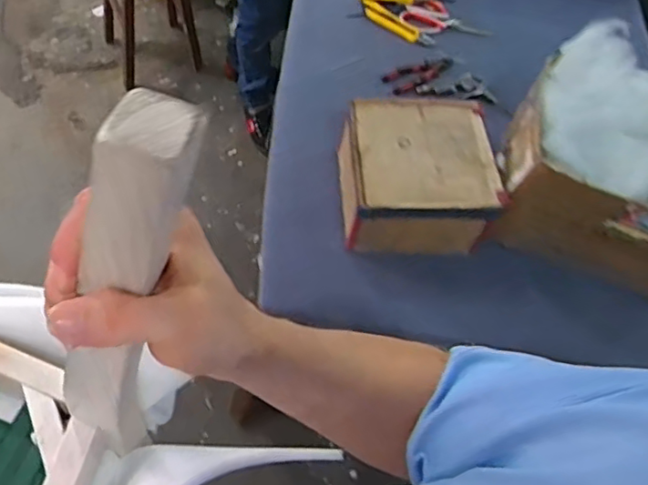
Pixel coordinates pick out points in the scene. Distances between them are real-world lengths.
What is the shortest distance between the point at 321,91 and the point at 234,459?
81.9 centimetres

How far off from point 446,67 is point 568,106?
36.2 centimetres

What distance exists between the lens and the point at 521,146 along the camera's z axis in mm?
888

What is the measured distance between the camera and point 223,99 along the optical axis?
2015 millimetres

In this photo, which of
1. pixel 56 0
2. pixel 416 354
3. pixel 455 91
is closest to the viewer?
pixel 416 354

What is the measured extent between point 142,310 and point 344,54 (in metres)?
1.00

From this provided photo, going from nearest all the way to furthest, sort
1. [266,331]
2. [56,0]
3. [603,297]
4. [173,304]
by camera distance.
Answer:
[173,304], [266,331], [603,297], [56,0]

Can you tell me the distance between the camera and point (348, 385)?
1.300 feet

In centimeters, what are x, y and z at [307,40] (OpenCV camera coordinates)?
(-3.4, -39.8, 117.7)

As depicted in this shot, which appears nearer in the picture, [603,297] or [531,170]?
[531,170]

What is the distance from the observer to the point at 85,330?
0.882 ft

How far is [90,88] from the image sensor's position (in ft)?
6.62

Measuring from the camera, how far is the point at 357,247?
3.065 ft

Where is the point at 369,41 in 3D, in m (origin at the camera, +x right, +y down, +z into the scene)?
(0.088, -0.400, 1.199)

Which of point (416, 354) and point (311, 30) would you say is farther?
point (311, 30)

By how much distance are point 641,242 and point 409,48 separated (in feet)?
1.90

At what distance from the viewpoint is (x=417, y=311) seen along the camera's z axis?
991 millimetres

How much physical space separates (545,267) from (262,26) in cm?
112.6

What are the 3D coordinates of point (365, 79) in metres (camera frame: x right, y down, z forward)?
(0.080, -0.319, 1.182)

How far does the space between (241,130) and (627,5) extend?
3.729 feet

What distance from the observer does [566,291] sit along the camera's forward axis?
96.1 cm

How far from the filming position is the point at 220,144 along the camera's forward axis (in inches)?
79.50

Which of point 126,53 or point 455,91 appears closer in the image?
point 455,91
